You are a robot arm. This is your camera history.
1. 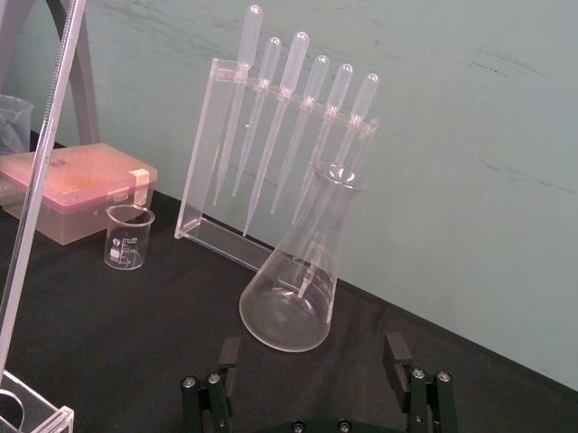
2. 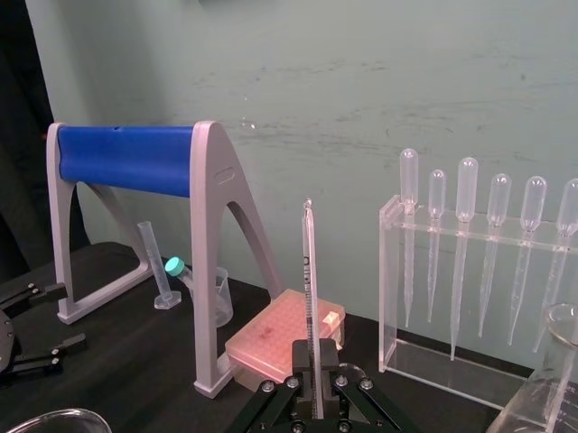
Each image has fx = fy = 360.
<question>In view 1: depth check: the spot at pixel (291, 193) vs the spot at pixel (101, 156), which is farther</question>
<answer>spot at pixel (291, 193)</answer>
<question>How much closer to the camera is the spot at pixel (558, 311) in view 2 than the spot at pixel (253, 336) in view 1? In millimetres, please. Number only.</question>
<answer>68</answer>
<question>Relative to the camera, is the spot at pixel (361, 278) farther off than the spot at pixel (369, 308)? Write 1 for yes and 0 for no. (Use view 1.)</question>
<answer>1</answer>
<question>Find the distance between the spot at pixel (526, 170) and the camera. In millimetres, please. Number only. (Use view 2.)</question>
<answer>519</answer>
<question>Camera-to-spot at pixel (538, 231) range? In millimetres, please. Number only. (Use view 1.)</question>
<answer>561</answer>
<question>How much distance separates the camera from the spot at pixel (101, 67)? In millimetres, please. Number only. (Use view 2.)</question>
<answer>981</answer>
